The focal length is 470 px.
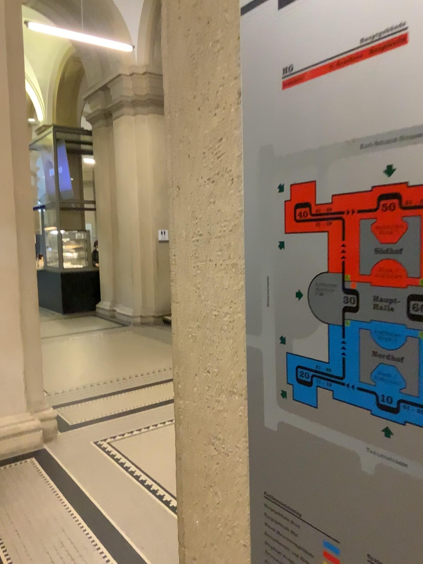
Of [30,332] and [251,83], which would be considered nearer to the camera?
[251,83]

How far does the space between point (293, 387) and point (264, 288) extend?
120 mm

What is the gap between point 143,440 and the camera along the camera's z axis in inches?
147

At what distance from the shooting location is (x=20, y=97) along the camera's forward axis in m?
3.65

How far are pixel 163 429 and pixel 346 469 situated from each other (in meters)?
3.63

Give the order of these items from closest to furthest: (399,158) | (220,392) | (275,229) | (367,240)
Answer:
(399,158)
(367,240)
(275,229)
(220,392)

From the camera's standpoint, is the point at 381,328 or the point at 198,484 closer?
the point at 381,328

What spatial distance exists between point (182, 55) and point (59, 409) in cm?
421

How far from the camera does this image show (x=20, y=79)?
12.0ft

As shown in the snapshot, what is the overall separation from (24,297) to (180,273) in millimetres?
3298

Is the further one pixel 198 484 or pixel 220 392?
pixel 198 484

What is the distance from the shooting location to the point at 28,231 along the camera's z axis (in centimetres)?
371

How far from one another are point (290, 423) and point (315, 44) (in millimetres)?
414

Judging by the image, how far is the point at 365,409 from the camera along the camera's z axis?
46cm

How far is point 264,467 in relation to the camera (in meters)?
0.59

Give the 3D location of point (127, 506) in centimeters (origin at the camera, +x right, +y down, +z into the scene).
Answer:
(-50, 139, 284)

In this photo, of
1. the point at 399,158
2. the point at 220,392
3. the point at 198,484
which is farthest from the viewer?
the point at 198,484

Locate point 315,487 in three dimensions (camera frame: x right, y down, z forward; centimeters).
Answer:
(12, 24, 53)

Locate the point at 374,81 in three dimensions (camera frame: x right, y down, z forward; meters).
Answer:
(0.15, -0.18, 0.43)

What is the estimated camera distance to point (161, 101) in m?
1.05

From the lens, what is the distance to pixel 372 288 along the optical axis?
446 millimetres

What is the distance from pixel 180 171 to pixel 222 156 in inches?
4.2

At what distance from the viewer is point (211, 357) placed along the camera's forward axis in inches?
27.2
